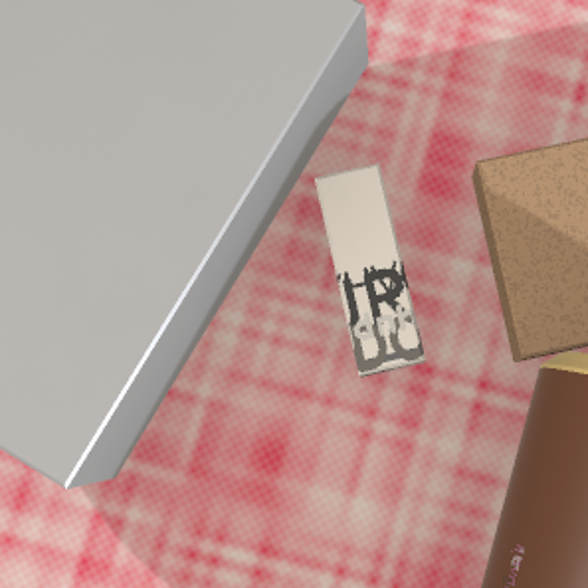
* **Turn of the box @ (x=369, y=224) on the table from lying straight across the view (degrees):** 77
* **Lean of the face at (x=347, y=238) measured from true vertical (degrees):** 90
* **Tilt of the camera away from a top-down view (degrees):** 7
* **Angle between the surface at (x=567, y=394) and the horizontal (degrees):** 59
